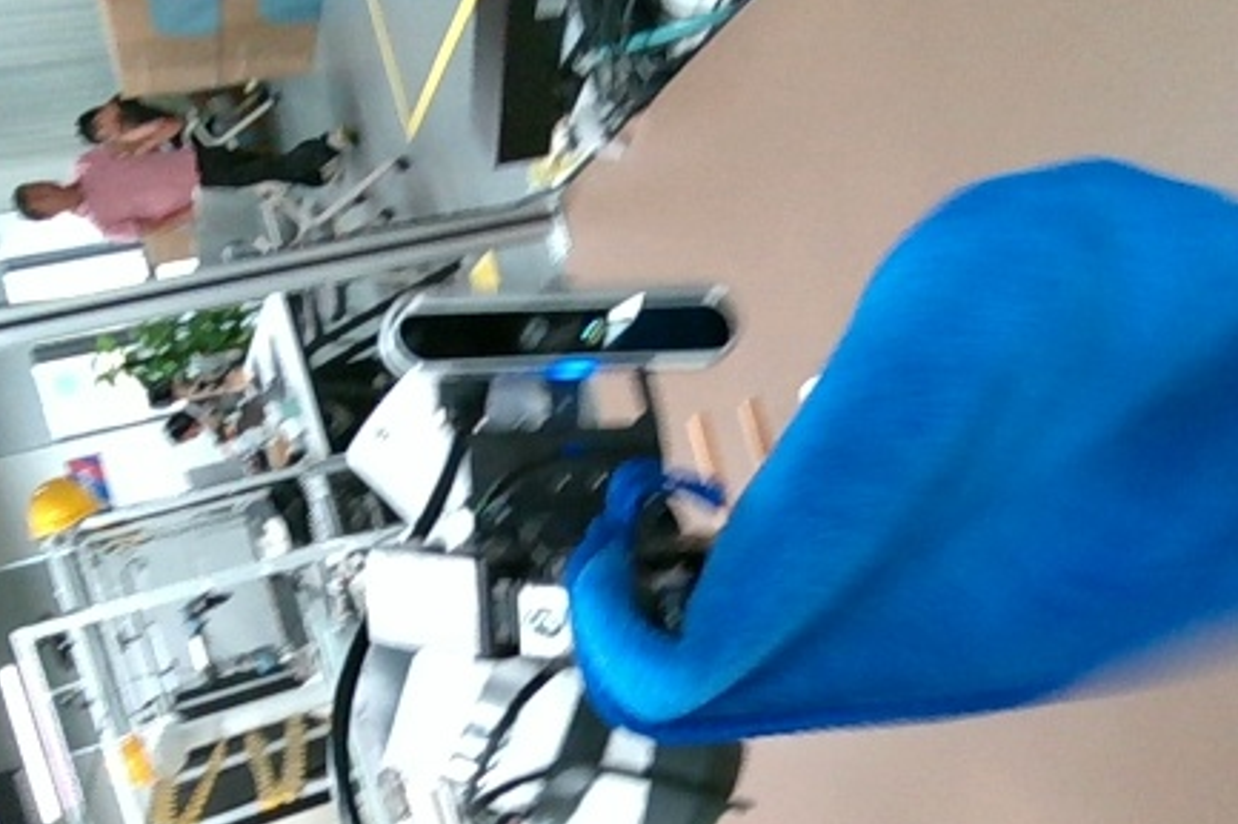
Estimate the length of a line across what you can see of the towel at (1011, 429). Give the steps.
Actual size ≈ 11.8 cm
Endpoints: (955, 198), (1074, 684)
Apparent size = √((1074 − 955)² + (684 − 198)²) = 500 px
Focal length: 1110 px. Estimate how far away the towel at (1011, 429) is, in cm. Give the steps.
Depth = focal length × actual size ÷ apparent size = 1110 × 11.8 ÷ 500 = 26.2 cm
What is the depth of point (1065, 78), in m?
0.64
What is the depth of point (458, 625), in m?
0.33
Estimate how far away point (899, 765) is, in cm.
100.4
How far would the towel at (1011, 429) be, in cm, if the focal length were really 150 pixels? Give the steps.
Depth = focal length × actual size ÷ apparent size = 150 × 11.8 ÷ 500 = 3.5 cm
